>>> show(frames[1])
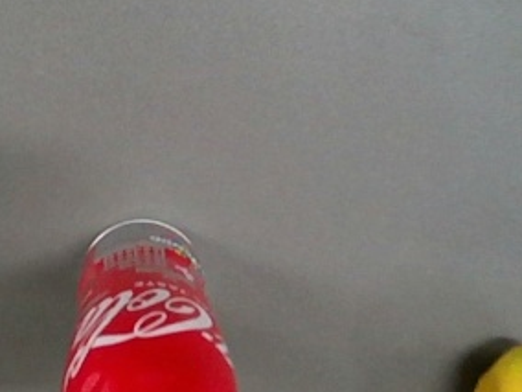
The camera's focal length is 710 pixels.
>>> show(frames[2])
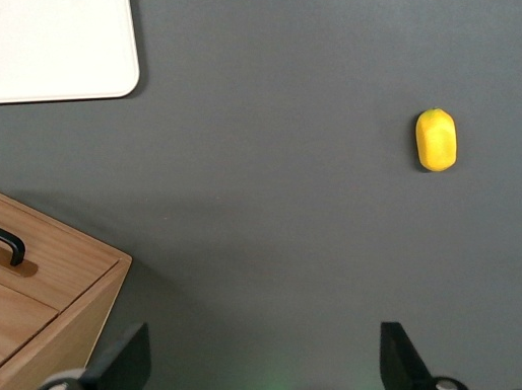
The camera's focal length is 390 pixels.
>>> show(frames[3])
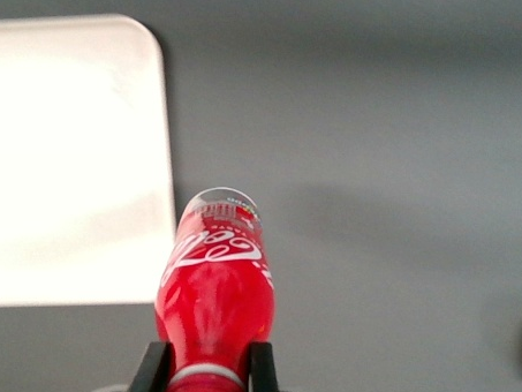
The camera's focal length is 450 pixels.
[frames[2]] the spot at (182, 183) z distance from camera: 22.5 inches
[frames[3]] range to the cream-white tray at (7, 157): 15.7 inches
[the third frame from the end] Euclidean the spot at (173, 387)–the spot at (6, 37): 6.3 inches
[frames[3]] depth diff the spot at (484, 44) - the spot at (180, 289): 9.4 inches
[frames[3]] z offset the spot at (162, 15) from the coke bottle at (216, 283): 8.6 inches
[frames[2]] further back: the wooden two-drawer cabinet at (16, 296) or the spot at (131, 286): the spot at (131, 286)
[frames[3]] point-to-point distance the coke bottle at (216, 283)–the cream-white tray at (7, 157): 13.0 inches
